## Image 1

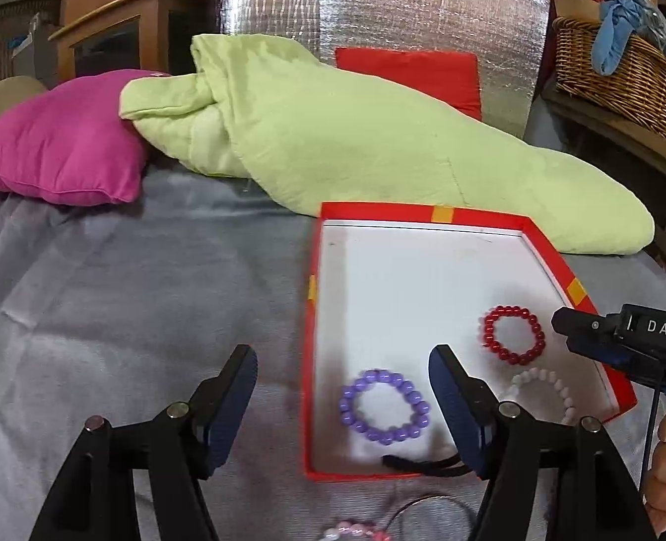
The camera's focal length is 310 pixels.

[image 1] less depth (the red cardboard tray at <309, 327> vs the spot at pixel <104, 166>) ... The red cardboard tray at <309, 327>
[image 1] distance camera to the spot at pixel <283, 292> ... 0.27 m
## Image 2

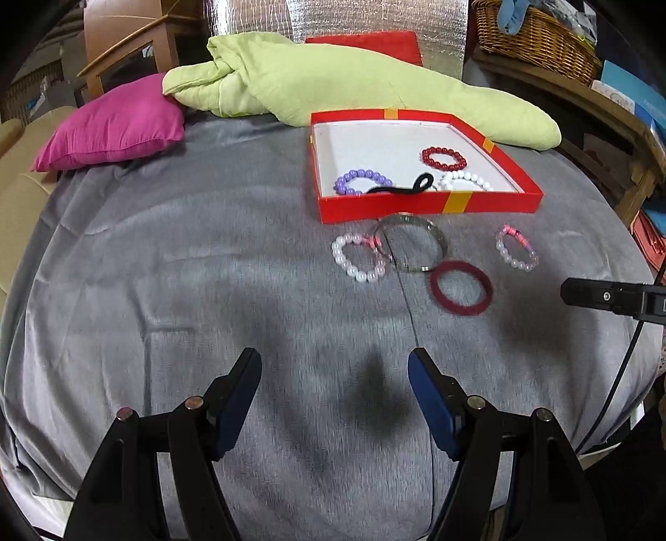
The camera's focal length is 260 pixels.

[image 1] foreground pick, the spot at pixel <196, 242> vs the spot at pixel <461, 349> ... The spot at pixel <461, 349>
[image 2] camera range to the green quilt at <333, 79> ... 0.33 m
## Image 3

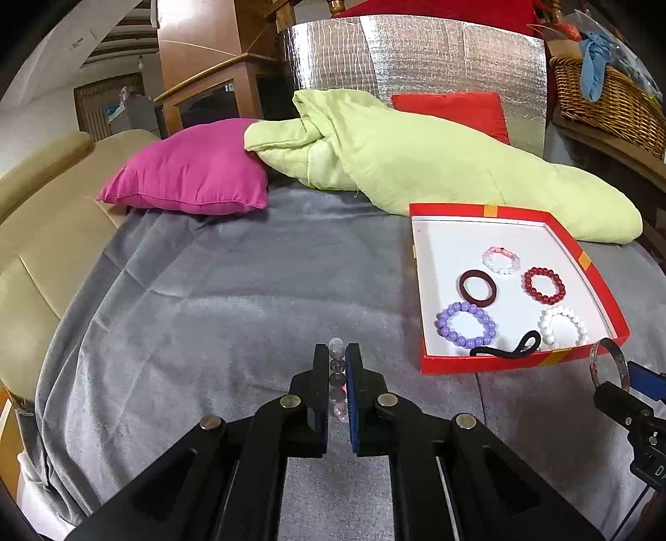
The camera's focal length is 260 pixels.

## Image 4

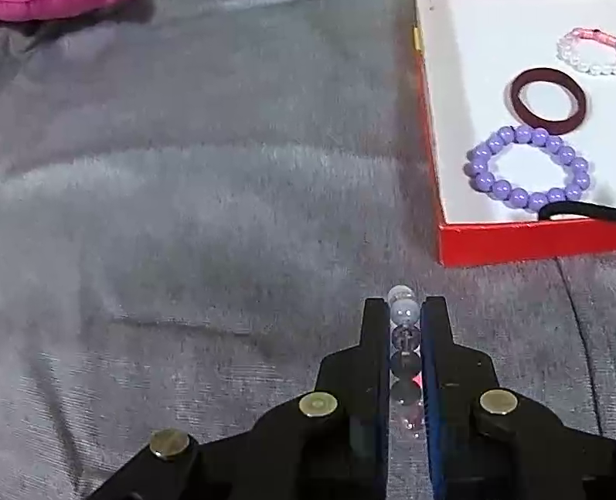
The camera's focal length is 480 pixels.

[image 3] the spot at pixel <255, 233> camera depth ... 0.45 m
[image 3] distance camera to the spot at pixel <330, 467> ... 0.15 m
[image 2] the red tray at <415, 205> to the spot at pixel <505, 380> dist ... 0.17 m
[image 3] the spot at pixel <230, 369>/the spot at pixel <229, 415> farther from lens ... The spot at pixel <230, 369>
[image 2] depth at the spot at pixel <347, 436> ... 0.13 m
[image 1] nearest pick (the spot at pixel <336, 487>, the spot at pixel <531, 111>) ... The spot at pixel <336, 487>
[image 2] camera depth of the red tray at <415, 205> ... 0.22 m
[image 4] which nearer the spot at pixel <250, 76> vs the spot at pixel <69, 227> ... The spot at pixel <69, 227>
